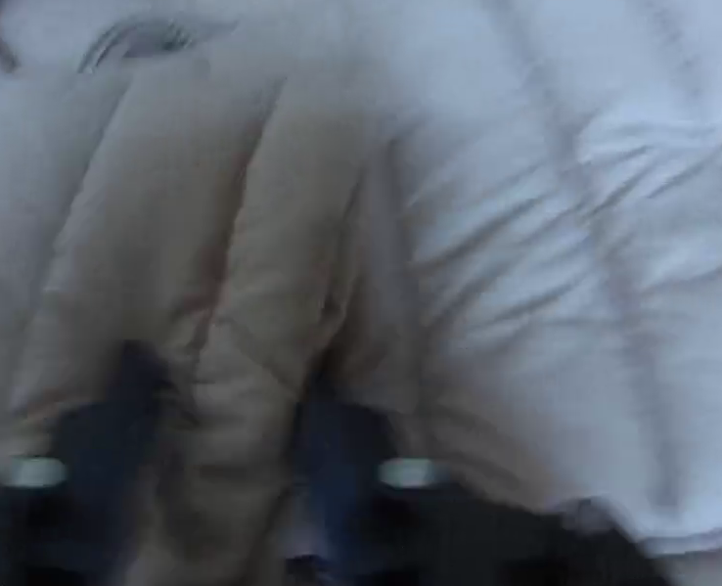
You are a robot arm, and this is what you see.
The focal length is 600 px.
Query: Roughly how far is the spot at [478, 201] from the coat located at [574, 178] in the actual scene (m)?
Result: 0.025
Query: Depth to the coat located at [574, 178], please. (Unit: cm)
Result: 13.1
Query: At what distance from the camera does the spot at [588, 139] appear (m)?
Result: 0.135
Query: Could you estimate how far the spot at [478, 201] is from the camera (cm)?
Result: 12.9
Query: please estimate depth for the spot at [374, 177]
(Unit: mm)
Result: 132
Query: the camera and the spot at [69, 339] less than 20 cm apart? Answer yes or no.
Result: Yes.
